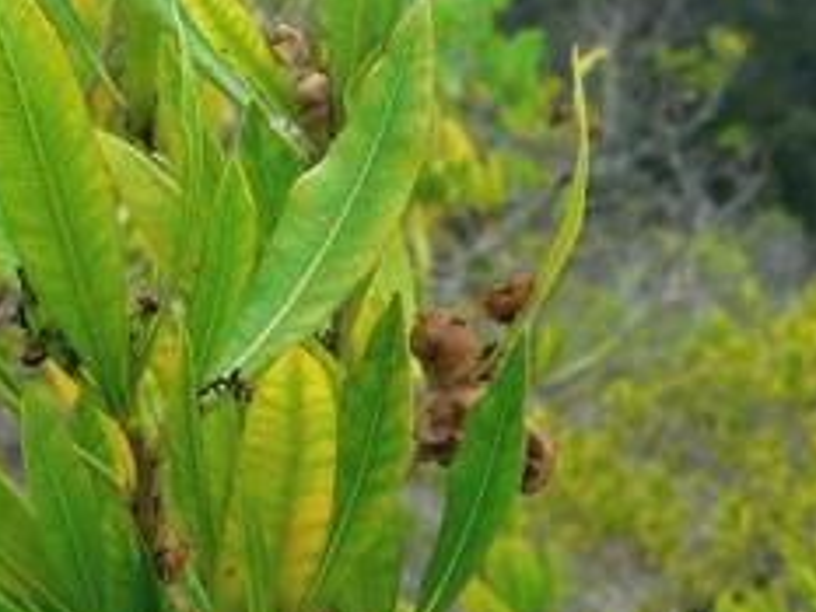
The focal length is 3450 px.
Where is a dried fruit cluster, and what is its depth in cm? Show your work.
Position in the image: (467, 375)
Opposite edges: (460, 312), (527, 494)
Size in the image = √((527 − 460)² + (494 − 312)²) = 194 px
Physical size ≈ 3.6 cm
Depth = focal length × physical size ÷ size in the image = 3450 × 3.6 ÷ 194 = 64.0 cm
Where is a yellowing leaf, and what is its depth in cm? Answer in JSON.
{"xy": [43, 166], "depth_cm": 57.6}
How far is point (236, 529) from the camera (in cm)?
57.8
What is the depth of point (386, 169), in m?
0.598
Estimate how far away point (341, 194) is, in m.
0.596
